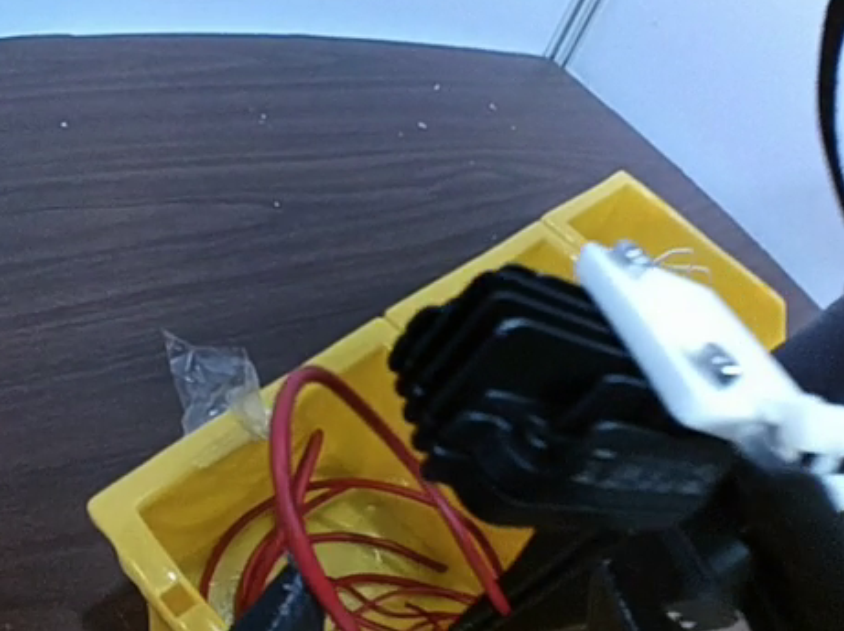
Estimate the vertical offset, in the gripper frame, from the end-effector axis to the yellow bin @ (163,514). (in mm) Down by 36 millimeters.
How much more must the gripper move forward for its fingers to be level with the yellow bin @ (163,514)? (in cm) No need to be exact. Approximately 4 centimeters.
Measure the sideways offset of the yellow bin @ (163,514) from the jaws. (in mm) Left by 80 millimeters.
